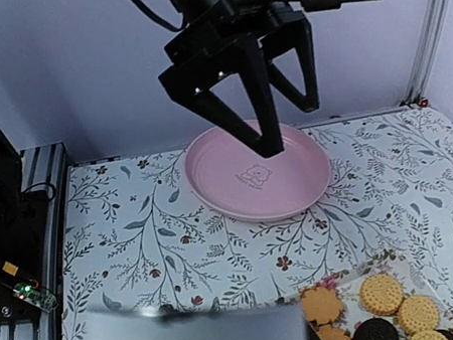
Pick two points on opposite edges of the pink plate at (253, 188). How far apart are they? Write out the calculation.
Physical size ≈ 19.0 cm
Edges: (188, 177), (329, 170)
Apparent size = sqrt((329 - 188)^2 + (177 - 170)^2) = 141 px
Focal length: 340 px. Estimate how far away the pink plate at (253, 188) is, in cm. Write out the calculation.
Distance from the camera = focal length * physical size / apparent size = 340 * 19.0 / 141 = 45.8 cm
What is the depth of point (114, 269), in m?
0.35
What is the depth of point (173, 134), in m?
0.59
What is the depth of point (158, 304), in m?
0.32
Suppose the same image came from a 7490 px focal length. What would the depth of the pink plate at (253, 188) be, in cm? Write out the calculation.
Distance from the camera = focal length * physical size / apparent size = 7490 * 19.0 / 141 = 1009.3 cm
